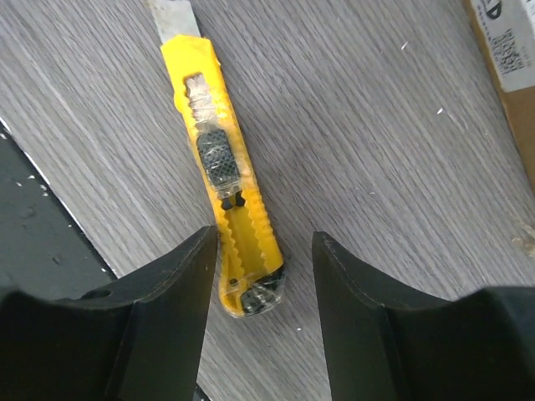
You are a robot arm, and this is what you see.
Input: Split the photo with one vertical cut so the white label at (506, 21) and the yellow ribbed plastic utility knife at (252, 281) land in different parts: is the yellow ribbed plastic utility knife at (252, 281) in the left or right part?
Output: left
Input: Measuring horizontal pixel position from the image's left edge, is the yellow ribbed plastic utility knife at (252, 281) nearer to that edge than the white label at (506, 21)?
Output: yes
